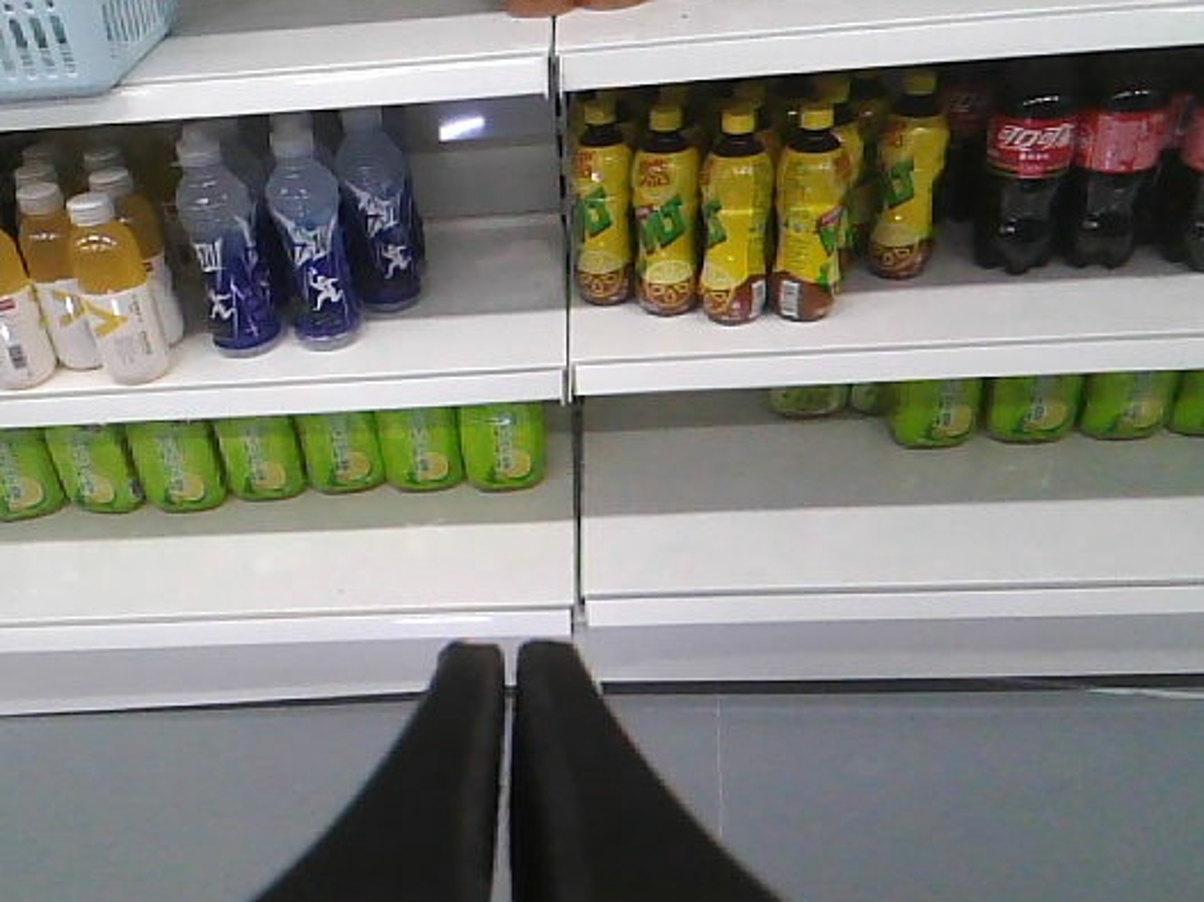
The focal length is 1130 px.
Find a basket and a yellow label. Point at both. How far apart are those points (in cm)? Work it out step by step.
Basket: pixel (17, 12), depth ≈ 88.3 cm
Yellow label: pixel (599, 165), depth ≈ 110.7 cm
Gap in the image plane ≈ 47.4 cm
Depth gap = 110.7 - 88.3 = 22.4 cm
Distance = √(gap in the image plane² + depth gap²) = √(47.4² + 22.4²) = 52.4 cm
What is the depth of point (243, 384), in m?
1.125
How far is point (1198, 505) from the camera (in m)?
1.234
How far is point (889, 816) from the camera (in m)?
1.119
